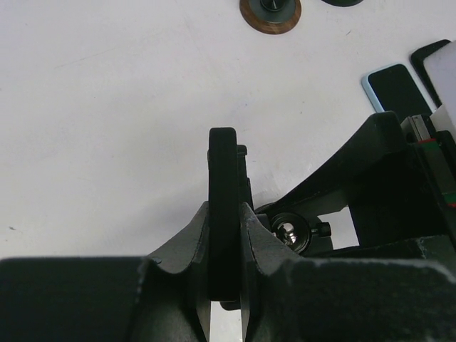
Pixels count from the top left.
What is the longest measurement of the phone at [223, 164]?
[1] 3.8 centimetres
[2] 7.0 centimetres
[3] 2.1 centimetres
[2]
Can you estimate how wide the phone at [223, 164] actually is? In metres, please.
0.012 metres
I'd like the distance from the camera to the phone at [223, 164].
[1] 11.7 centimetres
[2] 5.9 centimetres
[1]
